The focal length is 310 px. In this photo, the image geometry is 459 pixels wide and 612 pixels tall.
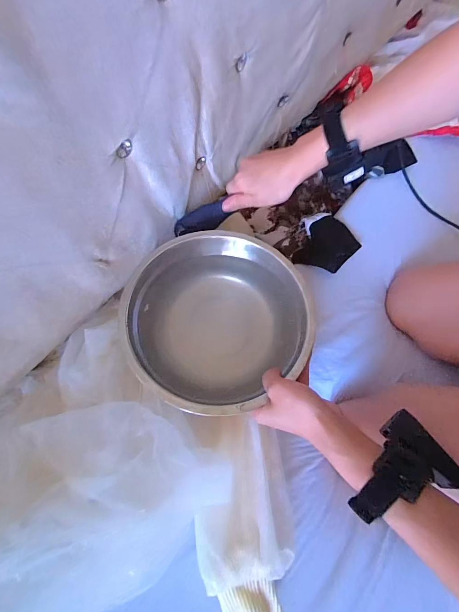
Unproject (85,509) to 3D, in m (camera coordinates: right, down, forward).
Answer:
(-0.129, 0.183, 0.277)

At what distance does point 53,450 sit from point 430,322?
477 mm

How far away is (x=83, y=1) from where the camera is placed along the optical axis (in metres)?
0.23

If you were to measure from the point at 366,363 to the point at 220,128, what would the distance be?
1.282 ft

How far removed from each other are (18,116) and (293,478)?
447 mm

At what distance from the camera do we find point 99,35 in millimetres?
255

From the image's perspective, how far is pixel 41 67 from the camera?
0.24 m

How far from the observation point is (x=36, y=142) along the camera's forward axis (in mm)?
264

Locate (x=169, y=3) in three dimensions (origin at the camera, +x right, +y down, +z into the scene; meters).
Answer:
(-0.055, -0.280, 0.291)

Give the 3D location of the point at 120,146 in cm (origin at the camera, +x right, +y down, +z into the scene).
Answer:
(-11.4, -16.8, 32.9)

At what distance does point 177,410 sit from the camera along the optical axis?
0.32m

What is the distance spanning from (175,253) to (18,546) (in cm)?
34.0

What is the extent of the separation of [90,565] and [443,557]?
0.906 ft

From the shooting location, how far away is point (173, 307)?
40.9 cm

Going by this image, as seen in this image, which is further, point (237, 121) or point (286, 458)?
point (237, 121)

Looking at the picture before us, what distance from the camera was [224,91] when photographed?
16.00 inches

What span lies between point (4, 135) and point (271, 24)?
1.216 ft

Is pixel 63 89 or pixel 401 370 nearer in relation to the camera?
pixel 63 89

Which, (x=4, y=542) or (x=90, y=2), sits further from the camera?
(x=4, y=542)

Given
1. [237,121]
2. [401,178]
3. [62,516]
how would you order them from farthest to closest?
[401,178] > [237,121] > [62,516]

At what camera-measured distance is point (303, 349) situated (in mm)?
350

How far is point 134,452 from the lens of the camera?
0.935ft

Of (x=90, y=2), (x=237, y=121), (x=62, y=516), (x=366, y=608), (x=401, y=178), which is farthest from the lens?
(x=401, y=178)
